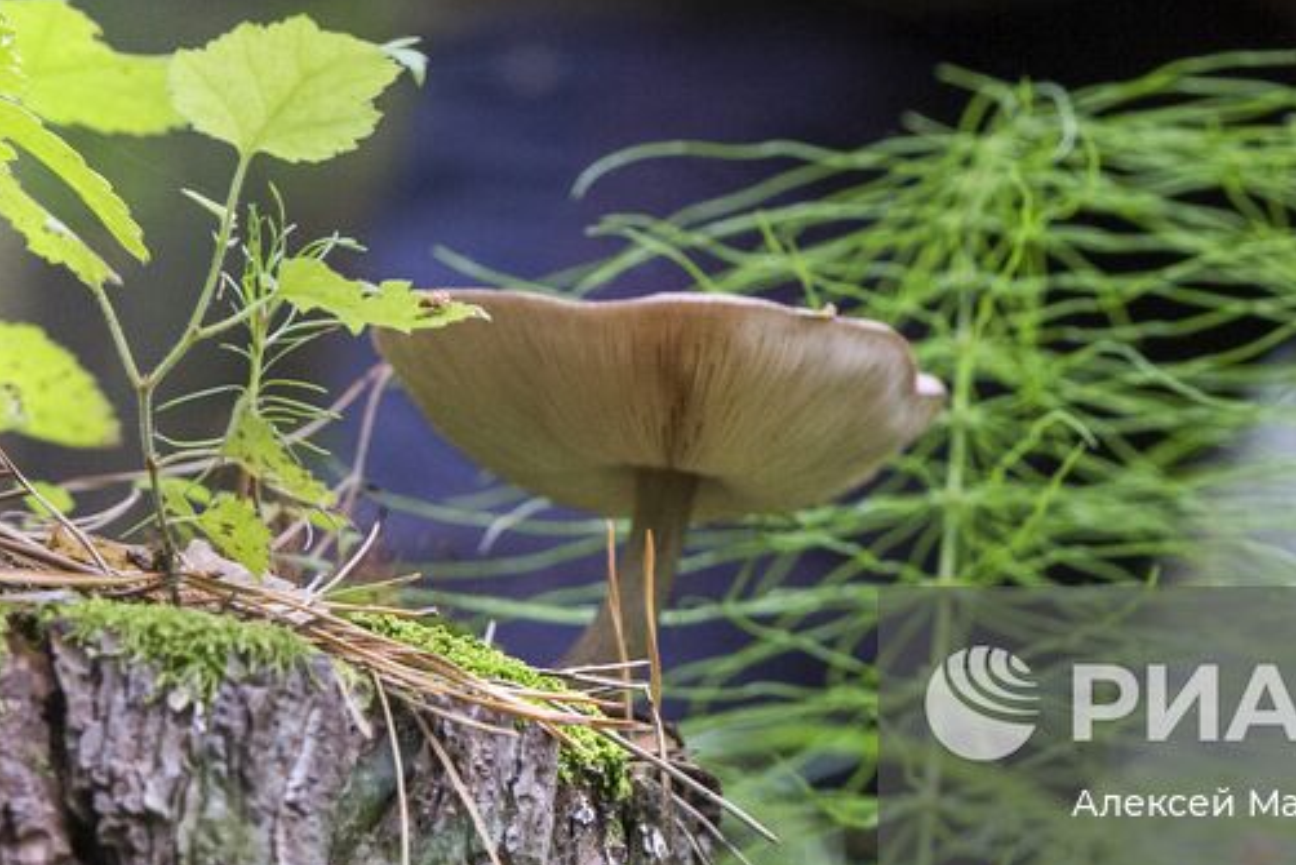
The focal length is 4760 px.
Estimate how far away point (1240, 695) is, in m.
0.842
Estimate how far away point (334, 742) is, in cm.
73.6
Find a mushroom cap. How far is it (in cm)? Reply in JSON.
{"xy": [667, 396], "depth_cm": 76.3}
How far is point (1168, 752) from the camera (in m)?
0.832
